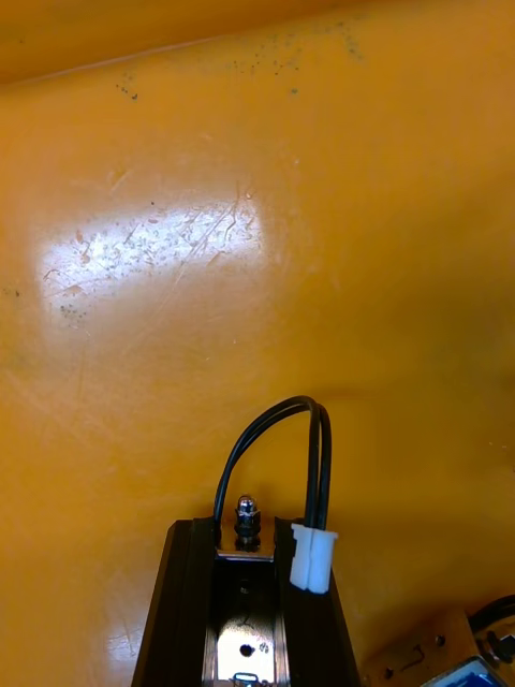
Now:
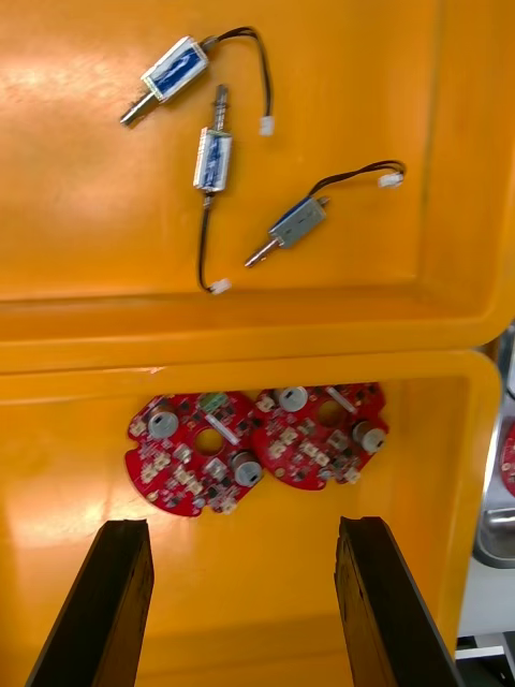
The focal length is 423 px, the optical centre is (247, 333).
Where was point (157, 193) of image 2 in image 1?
out of view
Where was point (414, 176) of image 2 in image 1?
out of view
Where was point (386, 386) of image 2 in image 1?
out of view
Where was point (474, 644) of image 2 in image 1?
out of view
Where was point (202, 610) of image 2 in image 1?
out of view
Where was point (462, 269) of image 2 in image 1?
out of view
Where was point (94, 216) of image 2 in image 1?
out of view
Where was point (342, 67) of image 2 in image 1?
out of view
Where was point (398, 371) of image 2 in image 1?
out of view
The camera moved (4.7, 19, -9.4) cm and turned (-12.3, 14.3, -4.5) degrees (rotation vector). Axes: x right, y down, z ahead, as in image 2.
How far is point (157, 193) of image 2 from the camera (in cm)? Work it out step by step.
Same point in image 1: out of view, so can't triangulate
Depth: about 23.4 cm
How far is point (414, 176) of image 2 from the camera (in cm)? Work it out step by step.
Same point in image 1: out of view, so can't triangulate
Depth: about 24.4 cm
